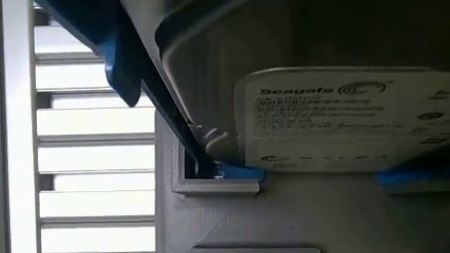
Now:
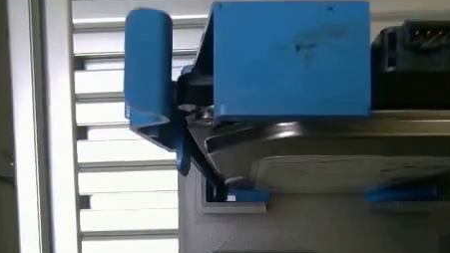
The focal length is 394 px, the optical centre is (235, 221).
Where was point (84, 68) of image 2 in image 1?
[46, 24]
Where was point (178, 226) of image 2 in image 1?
[154, 212]
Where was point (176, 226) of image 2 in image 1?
[152, 212]
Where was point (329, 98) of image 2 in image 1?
out of view
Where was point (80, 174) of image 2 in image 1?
[40, 149]
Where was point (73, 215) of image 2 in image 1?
[31, 198]
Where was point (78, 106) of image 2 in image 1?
[38, 67]
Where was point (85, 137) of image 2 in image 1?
[48, 106]
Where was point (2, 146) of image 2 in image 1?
out of view
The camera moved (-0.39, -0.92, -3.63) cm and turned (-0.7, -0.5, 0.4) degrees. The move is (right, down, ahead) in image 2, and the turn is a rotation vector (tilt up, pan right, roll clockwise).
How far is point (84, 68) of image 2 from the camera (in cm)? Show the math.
In image 1: (46, 24)
Lens distortion: small
Corrected for the turn = (46, 24) rotated by (0.7, 0.5, -0.4) degrees = (48, 20)
Shift in y = 20 − 68 = -48 px
Pixels from centre = 20 − 221 = -201 px
Depth = (focal length × move down − pixels from centre × move ahead) / shift = (394 × (-0.92) − (-201) × (-3.63)) / (-48) = (-362.48 − 729.63) / (-48) = -1092.11 / (-48) = 22.8 cm
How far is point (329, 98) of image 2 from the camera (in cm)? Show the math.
In image 1: out of view, so can't triangulate
Depth ≈ 6.3 cm
